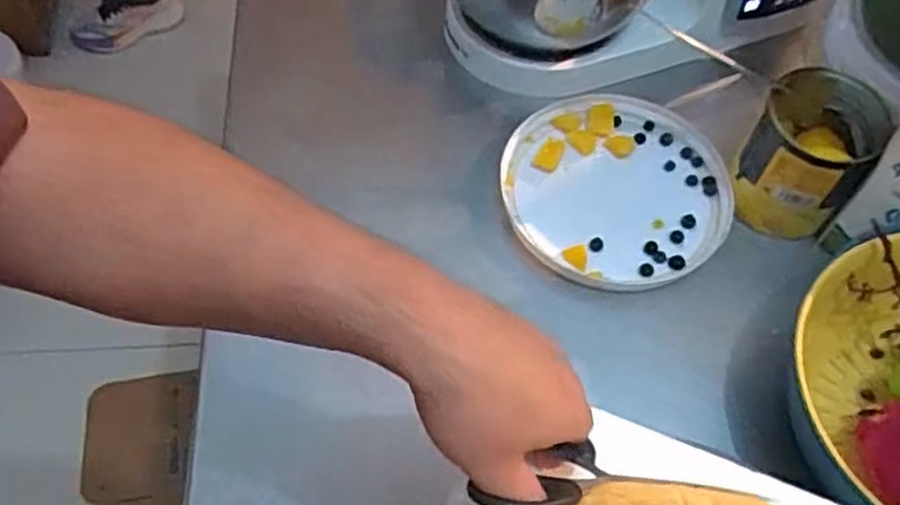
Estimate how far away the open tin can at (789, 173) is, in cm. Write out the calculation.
Edges: (849, 75), (769, 235)
Actual size ≈ 15.4 cm
Size in pixels = √((849 − 769)² + (235 − 75)²) = 179 px
Focal length ≈ 810 px
Depth = focal length × actual size ÷ size in pixels = 810 × 15.4 ÷ 179 = 69.7 cm
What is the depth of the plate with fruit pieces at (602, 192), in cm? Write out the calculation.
Edges: (500, 192), (733, 192)
Actual size ≈ 21.2 cm
Size in pixels = 733 − 500 = 233 px
Depth = focal length × actual size ÷ size in pixels = 810 × 21.2 ÷ 233 = 73.7 cm
